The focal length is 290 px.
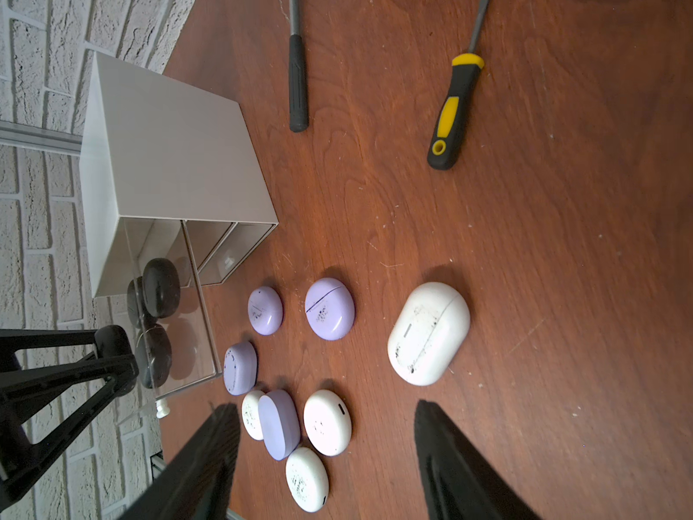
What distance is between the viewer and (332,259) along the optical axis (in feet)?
0.86

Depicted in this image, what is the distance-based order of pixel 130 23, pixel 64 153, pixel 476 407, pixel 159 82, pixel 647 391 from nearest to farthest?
pixel 647 391 → pixel 476 407 → pixel 159 82 → pixel 130 23 → pixel 64 153

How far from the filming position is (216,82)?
38.8cm

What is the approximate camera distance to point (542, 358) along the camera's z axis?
164 mm

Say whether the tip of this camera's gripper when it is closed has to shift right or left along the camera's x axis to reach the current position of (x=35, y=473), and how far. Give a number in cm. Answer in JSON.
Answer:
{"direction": "left", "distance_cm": 18.6}

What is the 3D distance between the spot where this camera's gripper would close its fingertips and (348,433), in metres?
0.17

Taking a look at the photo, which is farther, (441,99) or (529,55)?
(441,99)

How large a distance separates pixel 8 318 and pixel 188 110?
615mm

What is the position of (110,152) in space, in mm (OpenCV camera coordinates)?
(-190, -80, 221)

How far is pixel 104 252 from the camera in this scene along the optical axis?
243 mm

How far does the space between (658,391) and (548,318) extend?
1.80 inches

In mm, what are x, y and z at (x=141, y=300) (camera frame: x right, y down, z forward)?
(-165, 30, 226)

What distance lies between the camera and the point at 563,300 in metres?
0.16

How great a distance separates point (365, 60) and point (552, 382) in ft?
0.78

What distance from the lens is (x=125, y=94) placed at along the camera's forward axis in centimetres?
25.3

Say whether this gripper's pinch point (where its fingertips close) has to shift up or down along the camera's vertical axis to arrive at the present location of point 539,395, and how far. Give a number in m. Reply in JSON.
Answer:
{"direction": "down", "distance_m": 0.019}

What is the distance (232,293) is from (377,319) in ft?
0.75

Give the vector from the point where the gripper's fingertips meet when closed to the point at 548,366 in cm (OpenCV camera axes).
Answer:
(11.3, 0.4, 6.7)

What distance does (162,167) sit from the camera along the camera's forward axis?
246mm

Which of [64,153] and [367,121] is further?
[64,153]

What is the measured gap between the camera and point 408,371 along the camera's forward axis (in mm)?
191

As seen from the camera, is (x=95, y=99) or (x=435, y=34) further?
(x=95, y=99)

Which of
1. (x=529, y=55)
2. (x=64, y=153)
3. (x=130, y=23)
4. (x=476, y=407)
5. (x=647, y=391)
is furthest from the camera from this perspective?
(x=64, y=153)

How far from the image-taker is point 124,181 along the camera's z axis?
219mm

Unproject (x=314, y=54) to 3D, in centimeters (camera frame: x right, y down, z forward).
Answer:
(-3.0, -17.6, 26.5)

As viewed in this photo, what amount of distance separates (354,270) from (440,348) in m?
0.09

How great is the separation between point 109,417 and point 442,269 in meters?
0.79
